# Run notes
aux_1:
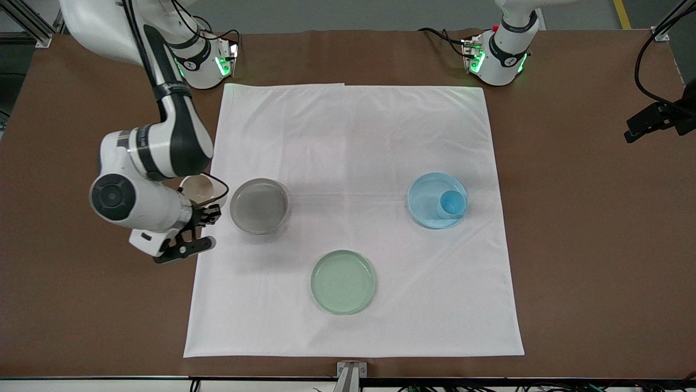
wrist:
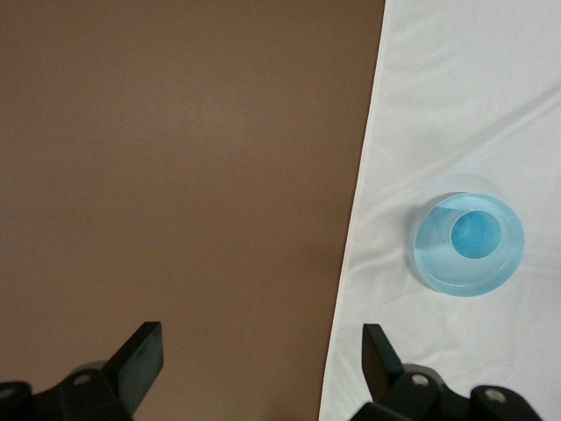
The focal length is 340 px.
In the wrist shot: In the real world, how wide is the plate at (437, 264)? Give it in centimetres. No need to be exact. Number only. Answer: 19
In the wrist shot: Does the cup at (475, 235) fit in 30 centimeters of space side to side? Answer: Yes
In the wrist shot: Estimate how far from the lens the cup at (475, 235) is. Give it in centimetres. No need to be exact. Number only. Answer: 57
